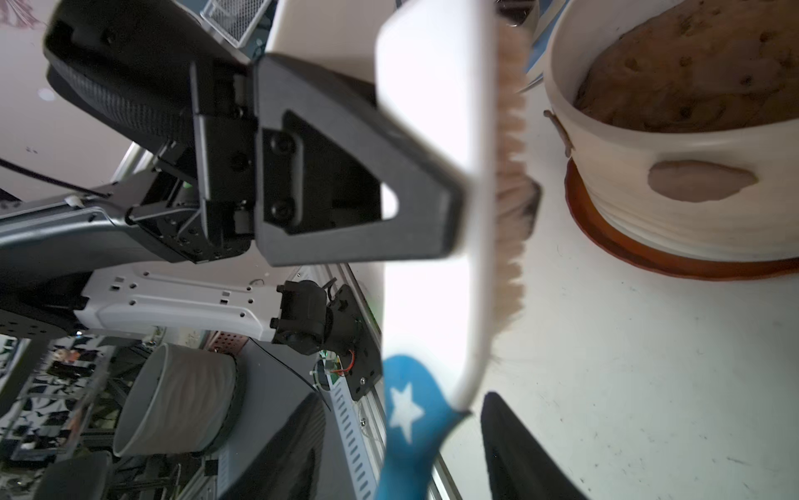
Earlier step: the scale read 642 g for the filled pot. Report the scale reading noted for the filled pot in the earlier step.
The scale read 642 g for the filled pot.
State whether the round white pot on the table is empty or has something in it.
The round white pot has brown material in it.
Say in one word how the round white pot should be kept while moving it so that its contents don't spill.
Upright
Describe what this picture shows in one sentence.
A black robot gripper holds a white and blue brush with a star on it above a white table, near a round white pot of brown material, with another robot arm in the background.
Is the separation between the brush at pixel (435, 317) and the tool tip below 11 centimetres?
yes
